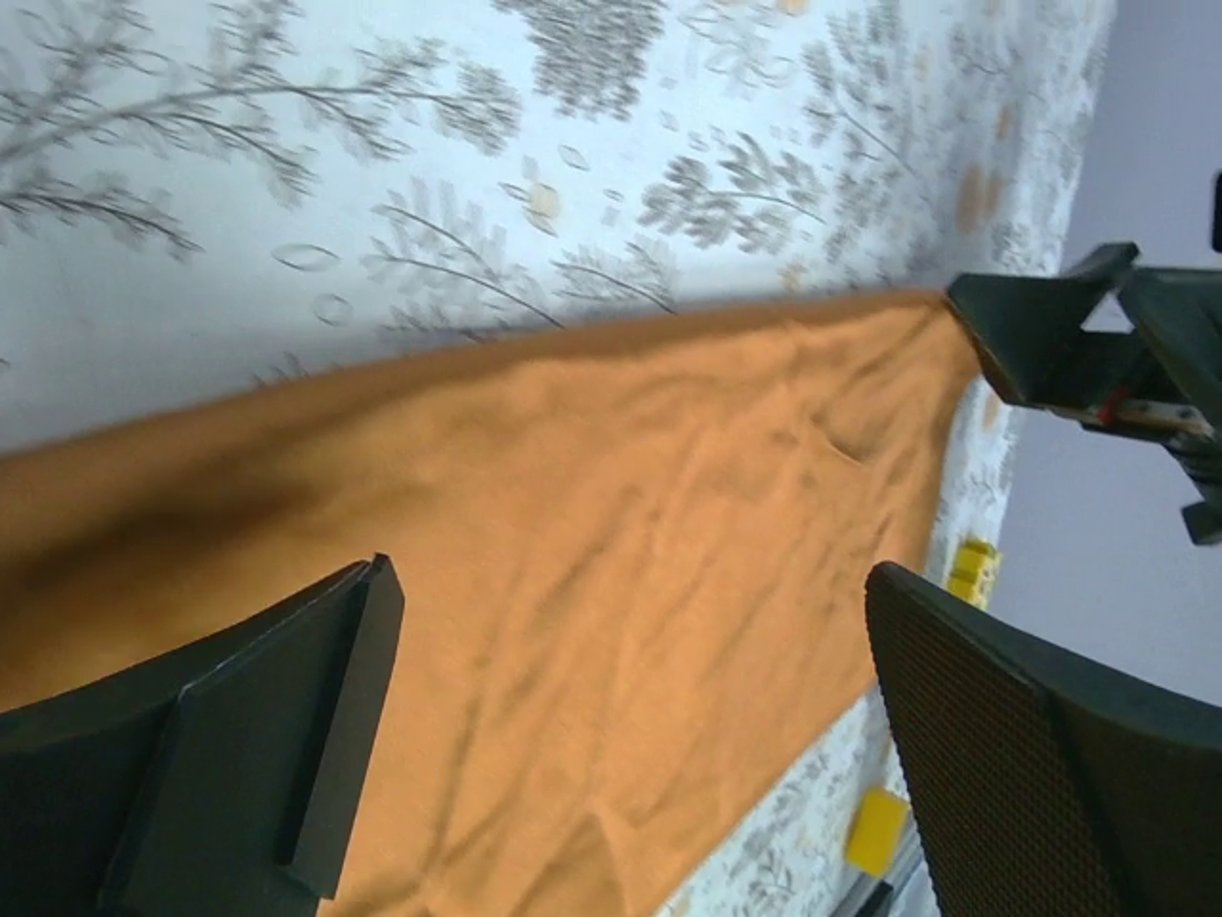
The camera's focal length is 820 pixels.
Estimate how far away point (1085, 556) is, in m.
0.714
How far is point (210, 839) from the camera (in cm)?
8.5
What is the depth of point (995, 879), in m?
0.094
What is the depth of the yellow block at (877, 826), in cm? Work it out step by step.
True size ~ 5.4 cm
Opposite edges: (862, 870), (890, 792)
Apparent size = sqrt((890 - 862)**2 + (870 - 792)**2) = 83 px
Distance from the camera = focal length * true size / apparent size = 820 * 5.4 / 83 = 53.3 cm
